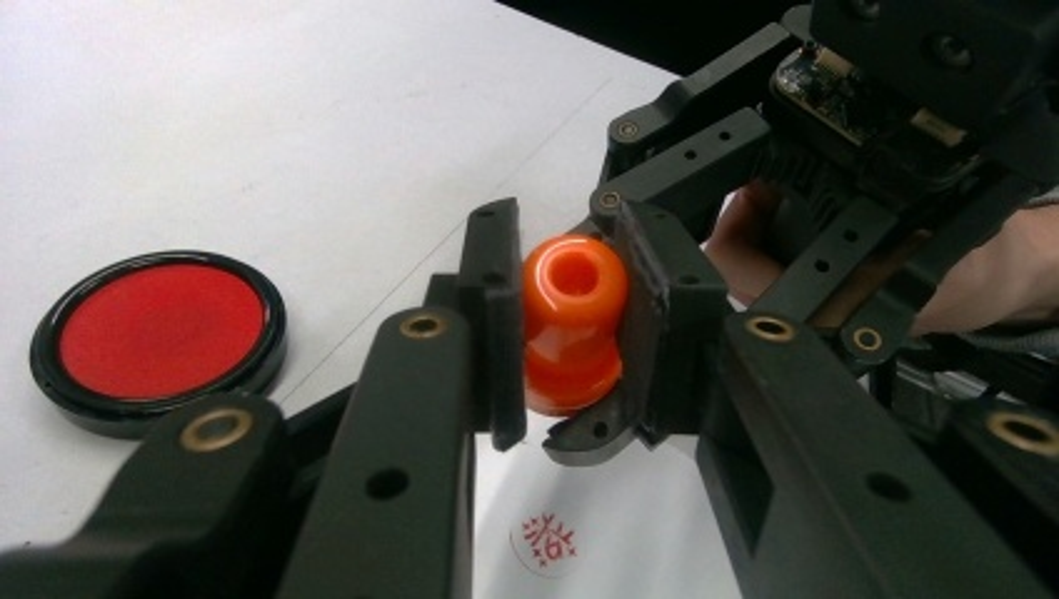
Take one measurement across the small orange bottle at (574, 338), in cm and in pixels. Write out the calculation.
Real size ≈ 3.3 cm
Edges: (574, 235), (574, 410)
Apparent size = 410 − 235 = 175 px
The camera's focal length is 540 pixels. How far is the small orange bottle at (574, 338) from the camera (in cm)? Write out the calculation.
Depth = focal length × real size / apparent size = 540 × 3.3 / 175 = 10.2 cm
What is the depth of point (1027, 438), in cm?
5.9
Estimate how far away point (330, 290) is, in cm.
21.1
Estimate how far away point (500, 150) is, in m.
0.309
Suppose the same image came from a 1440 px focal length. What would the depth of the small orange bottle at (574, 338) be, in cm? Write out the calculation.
Depth = focal length × real size / apparent size = 1440 × 3.3 / 175 = 27.2 cm
